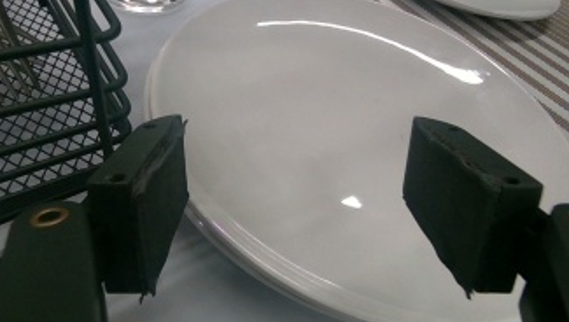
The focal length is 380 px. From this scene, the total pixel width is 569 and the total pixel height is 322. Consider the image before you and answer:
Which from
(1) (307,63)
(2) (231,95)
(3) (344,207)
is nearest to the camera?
(3) (344,207)

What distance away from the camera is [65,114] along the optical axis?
132 millimetres

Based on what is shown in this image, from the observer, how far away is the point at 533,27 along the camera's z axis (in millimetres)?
336

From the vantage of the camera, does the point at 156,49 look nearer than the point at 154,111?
No

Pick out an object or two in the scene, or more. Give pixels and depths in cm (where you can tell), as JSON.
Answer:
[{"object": "white plate", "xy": [323, 114], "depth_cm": 19.4}, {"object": "black wire cutlery basket", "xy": [9, 70]}]

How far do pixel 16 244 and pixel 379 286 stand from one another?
0.116 metres

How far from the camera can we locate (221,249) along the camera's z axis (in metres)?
0.121

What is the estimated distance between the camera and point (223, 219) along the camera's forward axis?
0.118m

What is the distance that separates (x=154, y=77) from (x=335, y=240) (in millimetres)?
98

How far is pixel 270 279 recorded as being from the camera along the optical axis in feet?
0.375

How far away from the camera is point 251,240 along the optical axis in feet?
0.379

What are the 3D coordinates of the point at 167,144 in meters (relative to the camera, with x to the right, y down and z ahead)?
(-0.027, -0.004, 0.086)

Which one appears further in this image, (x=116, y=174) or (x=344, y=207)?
(x=344, y=207)

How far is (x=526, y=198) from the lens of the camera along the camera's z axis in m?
0.073

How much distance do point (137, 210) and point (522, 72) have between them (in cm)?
29.9

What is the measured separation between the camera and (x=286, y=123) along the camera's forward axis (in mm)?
184

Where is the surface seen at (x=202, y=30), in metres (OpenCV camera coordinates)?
(-0.042, -0.066, 0.187)

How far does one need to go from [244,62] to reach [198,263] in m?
0.110
